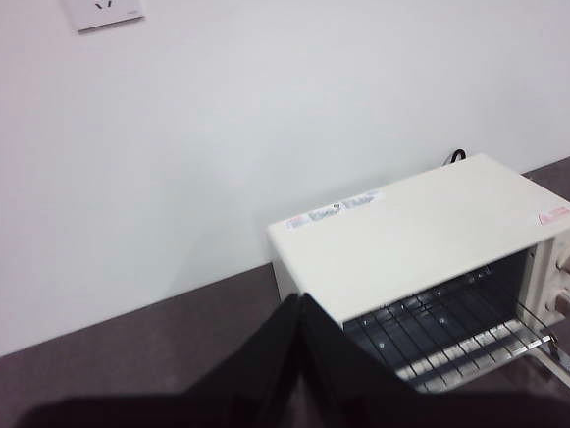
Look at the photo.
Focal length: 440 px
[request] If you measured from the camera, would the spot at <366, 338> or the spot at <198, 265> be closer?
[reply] The spot at <366, 338>.
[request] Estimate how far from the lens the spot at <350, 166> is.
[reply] 0.844 metres.
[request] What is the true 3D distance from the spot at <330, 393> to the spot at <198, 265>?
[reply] 0.786 metres.
